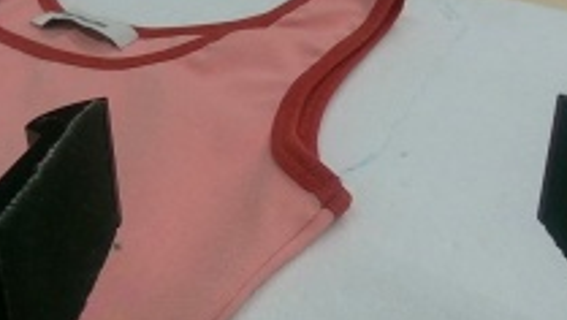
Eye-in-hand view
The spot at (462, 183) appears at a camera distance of 20.2 cm.
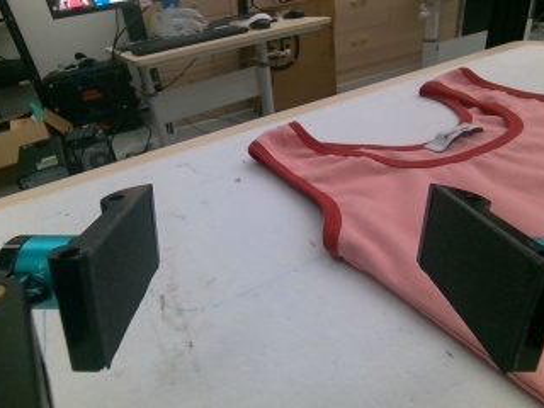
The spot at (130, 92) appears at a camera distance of 235.4 cm.
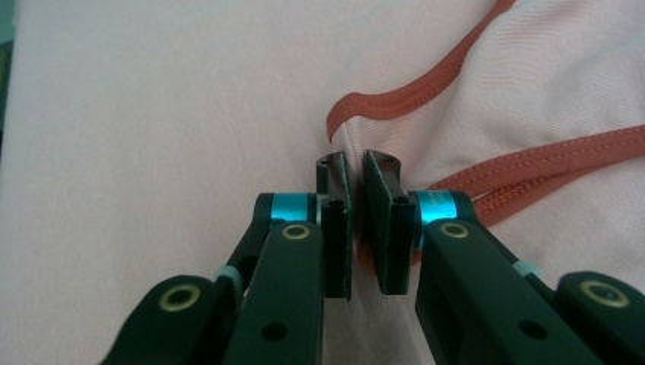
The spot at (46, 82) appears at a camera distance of 17.1 cm.
